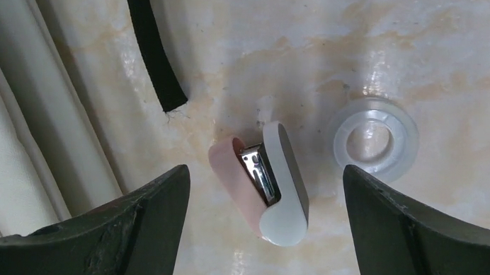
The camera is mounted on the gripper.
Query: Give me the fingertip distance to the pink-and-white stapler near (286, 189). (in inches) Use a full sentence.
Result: From the fingertips, the distance to the pink-and-white stapler near (286, 189) comes to 0.6 inches.
